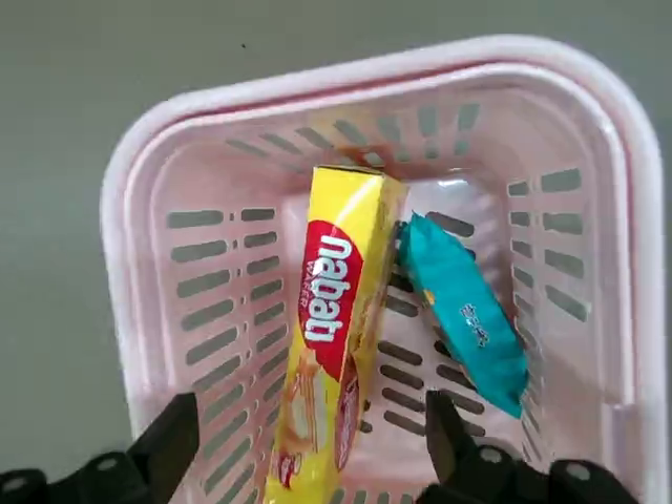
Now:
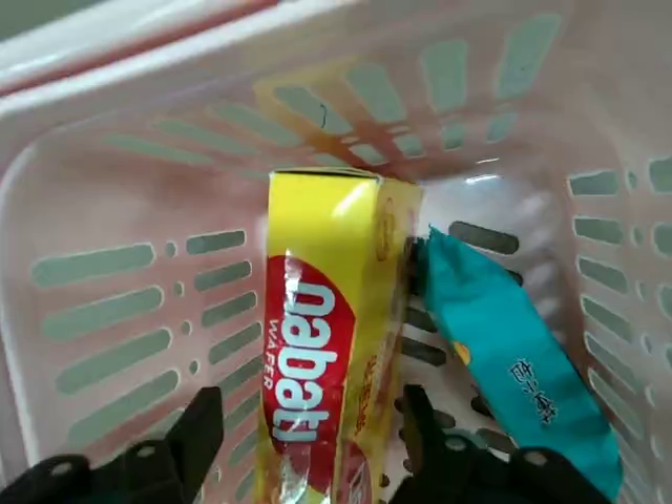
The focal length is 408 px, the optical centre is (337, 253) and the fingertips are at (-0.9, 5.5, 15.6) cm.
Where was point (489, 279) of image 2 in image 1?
[450, 248]
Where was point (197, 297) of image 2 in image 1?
[245, 251]
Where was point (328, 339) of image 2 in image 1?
[345, 274]
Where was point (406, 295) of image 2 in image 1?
[391, 264]
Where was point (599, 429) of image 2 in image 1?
[515, 353]
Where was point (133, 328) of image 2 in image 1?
[211, 265]
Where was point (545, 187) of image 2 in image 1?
[493, 191]
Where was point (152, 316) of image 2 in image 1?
[221, 259]
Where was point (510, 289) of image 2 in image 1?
[464, 256]
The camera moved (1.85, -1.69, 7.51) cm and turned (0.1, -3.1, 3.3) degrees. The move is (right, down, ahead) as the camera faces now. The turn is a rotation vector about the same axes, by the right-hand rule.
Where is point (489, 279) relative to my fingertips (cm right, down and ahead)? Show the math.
Match in image 1: (450, 248)
Lens distortion: small
With the camera's turn undone = (450, 248) rotated by (-0.1, 3.1, -3.3) degrees = (474, 241)
Disparity in y = 241 − 279 = -38 px
Pixels from centre = 241 − 253 = -12 px
Depth = (focal length × move down − pixels from centre × move ahead) ÷ disparity = (408 × (-1.69) − (-12) × 7.51) ÷ (-38) = (-689.52 − (-90.12)) ÷ (-38) = -599.4 ÷ (-38) = 15.8 cm
Right of the camera = (x − centre x) × depth ÷ focal length = (489 − 337) × 15.8 ÷ 408 = 5.9 cm
Down from the camera = (y − centre y) × depth ÷ focal length = (279 − 253) × 15.8 ÷ 408 = 1.0 cm
Offset = (right, down, depth) − fingertips = (5.9, 1.0, 15.8) − (-0.9, 5.5, 15.6) = (6.8, -4.5, 0.2) cm
Between the fingers? no
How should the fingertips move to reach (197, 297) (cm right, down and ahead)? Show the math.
Match in image 1: (245, 251)
Lens distortion: small
With the camera's turn undone = (245, 251) rotated by (-0.1, 3.1, -3.3) degrees = (268, 256)
Disparity in x = 268 − 197 = 71 px
Pixels from centre = 268 − 337 = -69 px
Depth = (focal length × move right − pixels from centre × move ahead) ÷ disparity = (408 × 1.85 − (-69) × 7.51) ÷ 71 = (754.8 − (-518.19)) ÷ 71 = 1272.99 ÷ 71 = 17.9 cm
Right of the camera = (x − centre x) × depth ÷ focal length = (197 − 337) × 17.9 ÷ 408 = -6.1 cm
Down from the camera = (y − centre y) × depth ÷ focal length = (297 − 253) × 17.9 ÷ 408 = 1.9 cm
Offset = (right, down, depth) − fingertips = (-6.1, 1.9, 17.9) − (-0.9, 5.5, 15.6) = (-5.2, -3.6, 2.3) cm
Between the fingers? no
